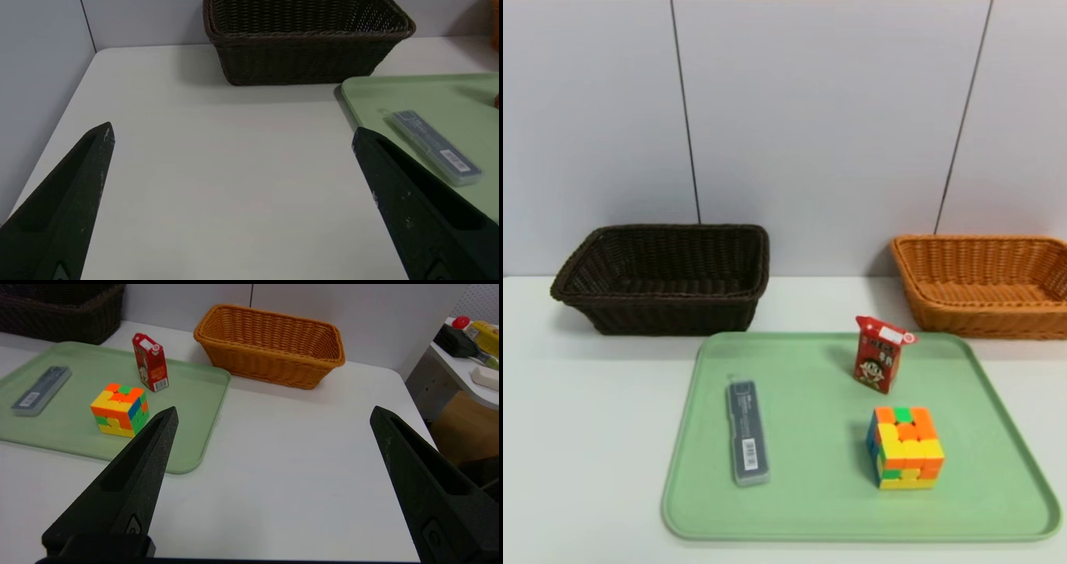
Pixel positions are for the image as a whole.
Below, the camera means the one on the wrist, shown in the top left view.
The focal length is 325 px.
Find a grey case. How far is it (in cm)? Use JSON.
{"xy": [436, 147], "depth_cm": 38.2}
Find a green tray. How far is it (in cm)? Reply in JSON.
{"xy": [394, 94], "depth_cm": 48.9}
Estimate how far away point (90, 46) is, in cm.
63.3
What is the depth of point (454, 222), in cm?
7.9
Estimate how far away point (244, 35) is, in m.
0.436
